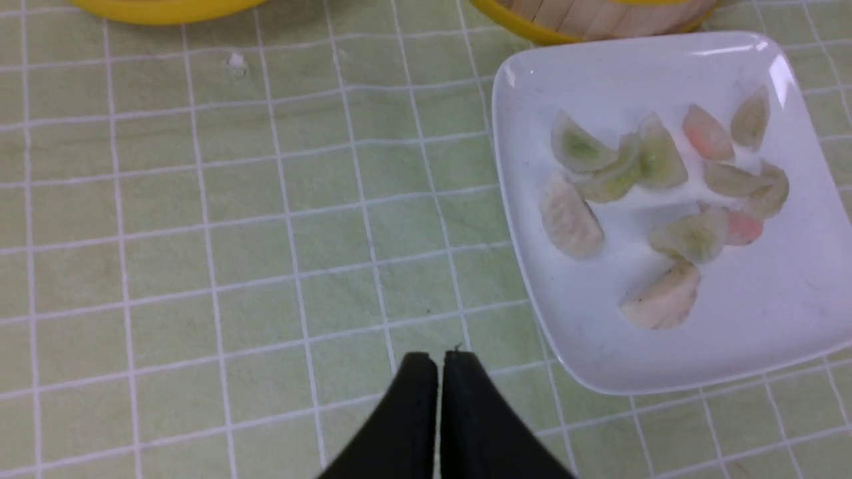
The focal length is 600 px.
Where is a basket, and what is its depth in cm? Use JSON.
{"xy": [551, 22], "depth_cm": 43.0}
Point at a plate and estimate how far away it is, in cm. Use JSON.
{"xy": [770, 317], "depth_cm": 41.1}
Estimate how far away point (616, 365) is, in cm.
38.1
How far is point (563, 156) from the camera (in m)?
0.410
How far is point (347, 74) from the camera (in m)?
0.416
